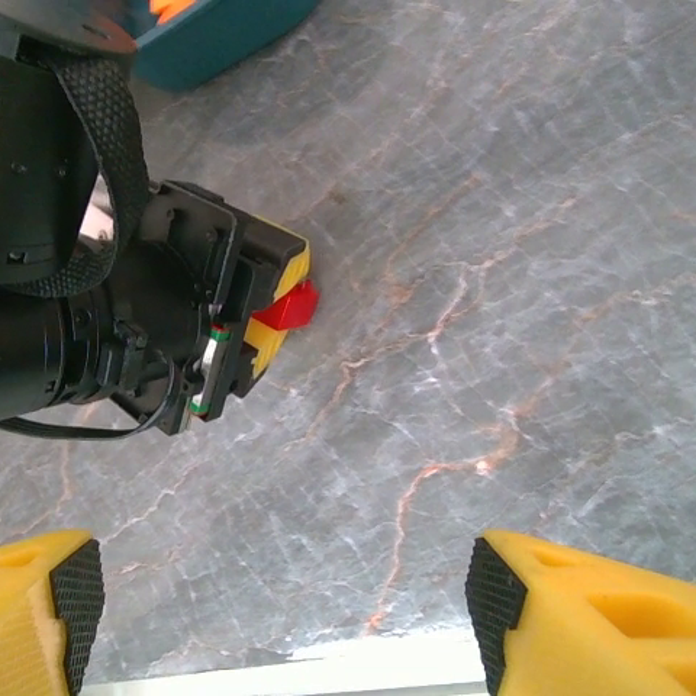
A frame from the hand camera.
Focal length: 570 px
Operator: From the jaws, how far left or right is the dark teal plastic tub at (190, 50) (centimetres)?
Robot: Left by 5.1 cm.
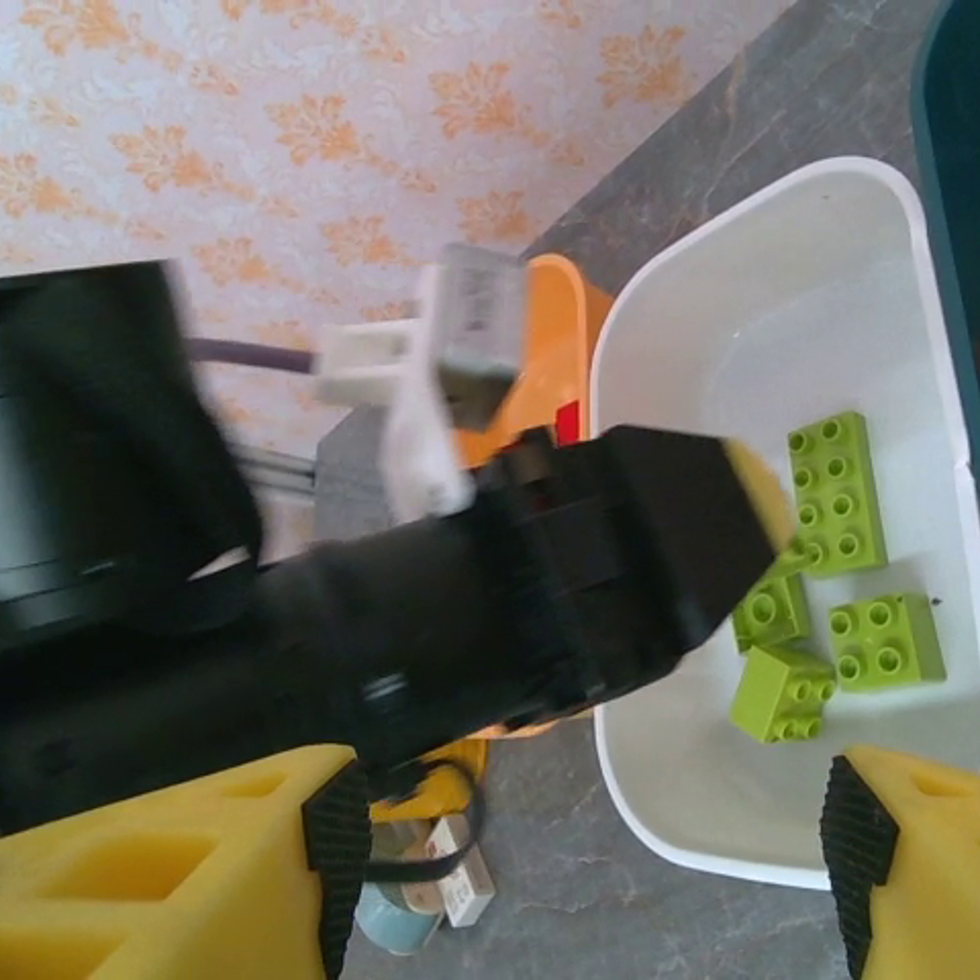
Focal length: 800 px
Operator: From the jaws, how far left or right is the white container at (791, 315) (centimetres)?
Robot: Right by 9.0 cm.
